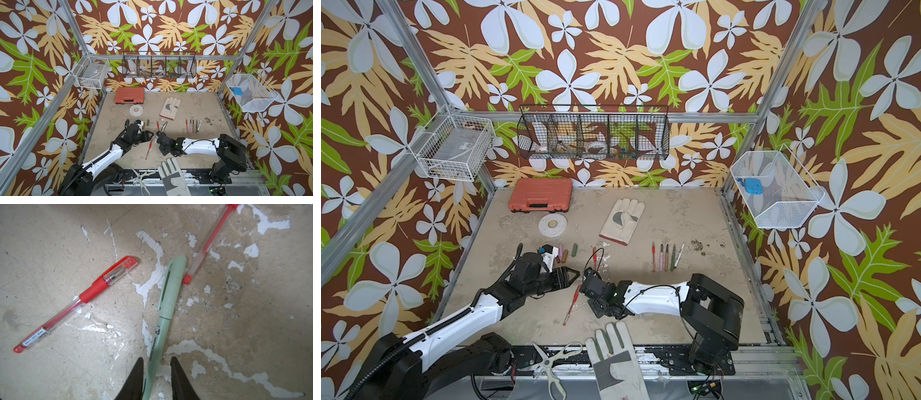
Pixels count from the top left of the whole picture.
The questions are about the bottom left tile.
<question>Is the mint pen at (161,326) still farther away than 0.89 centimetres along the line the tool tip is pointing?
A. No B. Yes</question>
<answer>B</answer>
